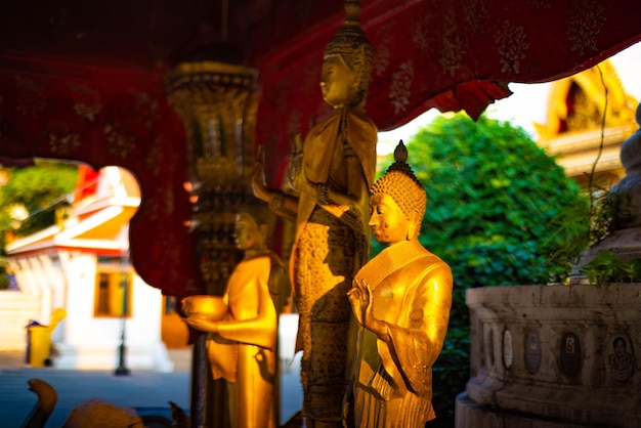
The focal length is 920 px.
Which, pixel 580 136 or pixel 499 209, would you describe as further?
pixel 580 136

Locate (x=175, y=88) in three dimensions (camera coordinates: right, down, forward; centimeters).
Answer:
(-87, -76, 556)

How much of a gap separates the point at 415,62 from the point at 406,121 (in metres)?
0.29

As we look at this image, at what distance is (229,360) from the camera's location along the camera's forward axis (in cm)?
416

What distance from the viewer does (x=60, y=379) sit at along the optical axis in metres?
7.25

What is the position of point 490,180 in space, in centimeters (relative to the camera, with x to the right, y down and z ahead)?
(130, -25, 701)

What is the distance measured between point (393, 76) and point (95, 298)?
9.41 m

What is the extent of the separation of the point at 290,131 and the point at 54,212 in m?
8.38

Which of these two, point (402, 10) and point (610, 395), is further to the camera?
point (402, 10)

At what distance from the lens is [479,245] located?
21.3 feet

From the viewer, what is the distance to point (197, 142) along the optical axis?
5.67m

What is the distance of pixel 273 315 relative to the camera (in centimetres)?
412

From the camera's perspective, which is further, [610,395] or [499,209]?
[499,209]

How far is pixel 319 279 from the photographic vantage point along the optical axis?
11.8ft

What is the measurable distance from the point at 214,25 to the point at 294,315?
22.6ft

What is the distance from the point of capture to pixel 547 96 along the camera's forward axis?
10.2m

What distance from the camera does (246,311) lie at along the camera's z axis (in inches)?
163

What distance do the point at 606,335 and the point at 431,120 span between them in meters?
4.45

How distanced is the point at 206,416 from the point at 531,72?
248 centimetres

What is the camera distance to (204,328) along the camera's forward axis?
3.94 m

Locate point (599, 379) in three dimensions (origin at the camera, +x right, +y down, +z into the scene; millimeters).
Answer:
(1049, 622, 3465)

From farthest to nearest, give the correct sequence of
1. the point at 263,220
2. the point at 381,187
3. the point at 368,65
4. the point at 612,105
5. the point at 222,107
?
the point at 612,105 > the point at 222,107 > the point at 263,220 > the point at 368,65 > the point at 381,187

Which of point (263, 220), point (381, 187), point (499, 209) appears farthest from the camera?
point (499, 209)
